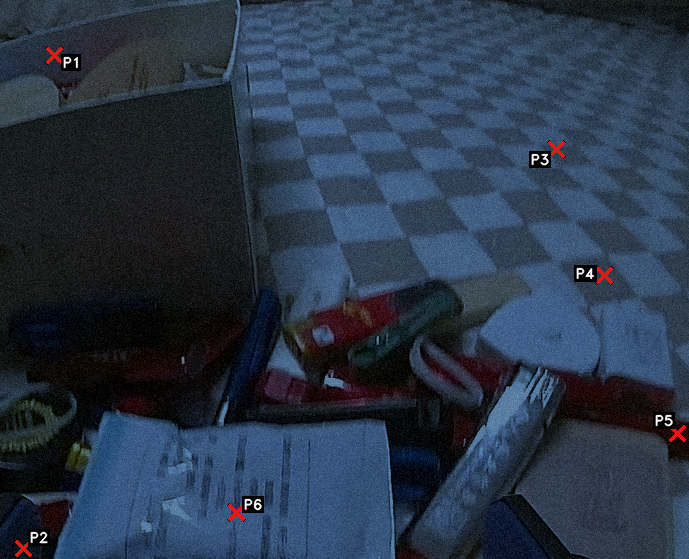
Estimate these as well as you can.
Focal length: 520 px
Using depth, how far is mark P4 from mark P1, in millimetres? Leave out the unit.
449

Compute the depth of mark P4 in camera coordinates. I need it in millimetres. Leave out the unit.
275

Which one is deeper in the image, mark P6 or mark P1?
mark P1

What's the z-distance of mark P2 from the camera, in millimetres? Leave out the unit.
82

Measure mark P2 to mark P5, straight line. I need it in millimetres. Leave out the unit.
228

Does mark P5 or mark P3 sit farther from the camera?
mark P3

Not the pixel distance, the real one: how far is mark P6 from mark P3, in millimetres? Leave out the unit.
391

